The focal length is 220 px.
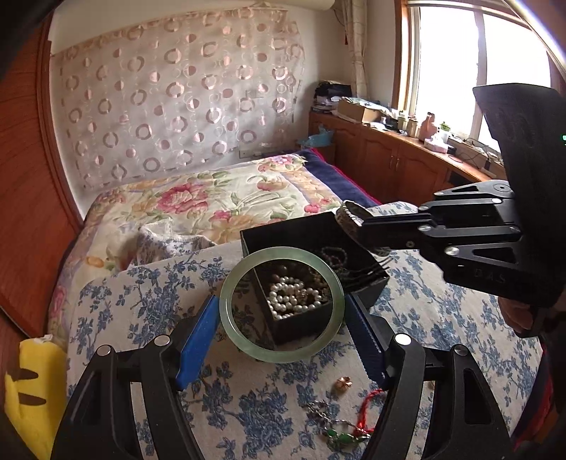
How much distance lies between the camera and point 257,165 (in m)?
1.267

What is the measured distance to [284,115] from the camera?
6.081 feet

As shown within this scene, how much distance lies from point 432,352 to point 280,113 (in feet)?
7.108

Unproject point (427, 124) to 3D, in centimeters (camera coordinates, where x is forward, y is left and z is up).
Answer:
(110.0, -100.6, 80.8)

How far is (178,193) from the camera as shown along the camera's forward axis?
3.377 ft

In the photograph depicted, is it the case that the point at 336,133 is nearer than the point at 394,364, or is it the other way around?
the point at 394,364

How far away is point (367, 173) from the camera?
1582mm

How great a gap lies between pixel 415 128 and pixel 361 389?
1749 mm

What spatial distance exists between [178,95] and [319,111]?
4.390 ft

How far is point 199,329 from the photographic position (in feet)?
0.279

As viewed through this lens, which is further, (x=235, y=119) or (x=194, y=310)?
(x=235, y=119)

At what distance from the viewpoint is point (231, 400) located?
15.8cm

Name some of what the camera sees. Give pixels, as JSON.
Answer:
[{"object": "pale green bangle", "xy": [281, 354]}]

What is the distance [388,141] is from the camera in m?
1.278

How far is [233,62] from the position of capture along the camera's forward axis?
53.39 inches

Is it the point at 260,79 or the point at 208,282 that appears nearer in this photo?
the point at 208,282

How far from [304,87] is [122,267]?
6.928ft

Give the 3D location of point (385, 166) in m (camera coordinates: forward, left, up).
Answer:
(1.392, -0.742, 0.537)
